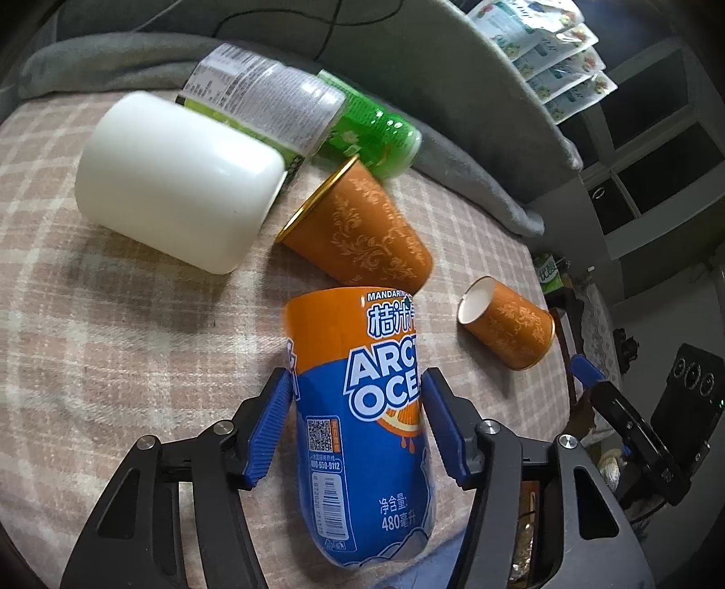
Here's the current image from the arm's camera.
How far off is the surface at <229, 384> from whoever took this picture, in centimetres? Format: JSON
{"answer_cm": 12.6}
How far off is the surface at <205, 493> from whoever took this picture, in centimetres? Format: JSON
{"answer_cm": 5.0}
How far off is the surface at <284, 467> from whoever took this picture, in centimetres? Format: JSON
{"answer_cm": 12.3}
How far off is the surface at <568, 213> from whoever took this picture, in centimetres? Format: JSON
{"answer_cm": 49.5}
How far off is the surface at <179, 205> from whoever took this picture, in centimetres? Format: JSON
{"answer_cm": 9.1}
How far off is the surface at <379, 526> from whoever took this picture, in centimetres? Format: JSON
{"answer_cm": 7.8}
